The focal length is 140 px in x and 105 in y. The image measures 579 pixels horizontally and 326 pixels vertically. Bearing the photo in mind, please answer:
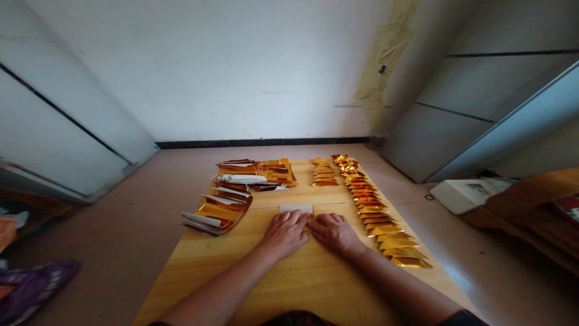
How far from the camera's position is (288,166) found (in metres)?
0.57

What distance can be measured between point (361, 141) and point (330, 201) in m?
1.62

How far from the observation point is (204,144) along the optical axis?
1.75m

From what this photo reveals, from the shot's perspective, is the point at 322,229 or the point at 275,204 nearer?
the point at 322,229

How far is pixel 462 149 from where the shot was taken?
0.87 meters

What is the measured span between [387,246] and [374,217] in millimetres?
90

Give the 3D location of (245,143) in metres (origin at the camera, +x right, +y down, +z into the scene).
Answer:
(-0.523, -0.319, 1.775)

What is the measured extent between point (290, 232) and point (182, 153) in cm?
211.8

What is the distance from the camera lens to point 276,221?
0.38m

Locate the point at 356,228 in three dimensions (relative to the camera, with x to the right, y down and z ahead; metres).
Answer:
(0.180, 0.235, 0.378)

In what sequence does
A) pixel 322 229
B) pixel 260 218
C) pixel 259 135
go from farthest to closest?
pixel 259 135 > pixel 260 218 > pixel 322 229

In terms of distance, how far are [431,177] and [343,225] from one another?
1303 millimetres

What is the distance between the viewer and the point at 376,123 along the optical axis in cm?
153.2

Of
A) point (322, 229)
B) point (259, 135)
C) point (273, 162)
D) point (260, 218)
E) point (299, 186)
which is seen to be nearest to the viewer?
point (322, 229)

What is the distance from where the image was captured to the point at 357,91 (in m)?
1.33

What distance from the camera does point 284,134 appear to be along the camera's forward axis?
1.66 metres

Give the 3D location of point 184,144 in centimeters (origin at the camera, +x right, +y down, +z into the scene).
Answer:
(-117.7, -27.3, 173.5)

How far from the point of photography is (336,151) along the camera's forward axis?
5.153 feet

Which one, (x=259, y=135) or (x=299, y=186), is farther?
(x=259, y=135)

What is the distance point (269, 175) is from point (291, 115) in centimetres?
119.3

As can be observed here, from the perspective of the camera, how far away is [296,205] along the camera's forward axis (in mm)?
452

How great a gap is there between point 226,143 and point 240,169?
1296mm

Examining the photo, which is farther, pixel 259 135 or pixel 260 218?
pixel 259 135
